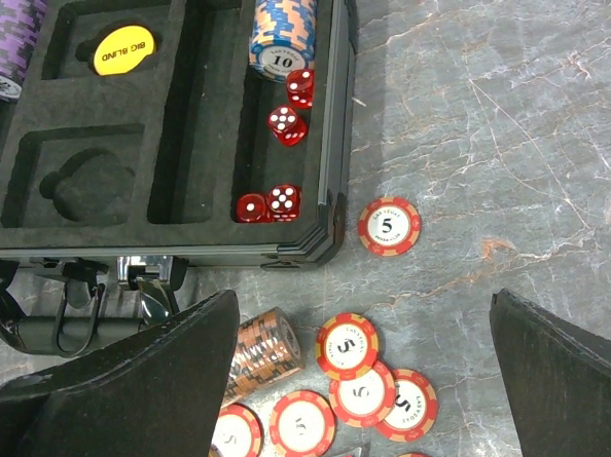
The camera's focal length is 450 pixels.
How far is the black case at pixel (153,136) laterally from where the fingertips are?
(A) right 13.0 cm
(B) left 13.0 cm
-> B
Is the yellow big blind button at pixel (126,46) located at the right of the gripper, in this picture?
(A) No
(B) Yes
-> A
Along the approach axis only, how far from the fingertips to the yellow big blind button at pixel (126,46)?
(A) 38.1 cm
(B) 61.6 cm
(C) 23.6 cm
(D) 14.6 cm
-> C
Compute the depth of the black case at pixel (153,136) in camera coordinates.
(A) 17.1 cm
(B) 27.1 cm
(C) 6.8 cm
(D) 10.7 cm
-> B
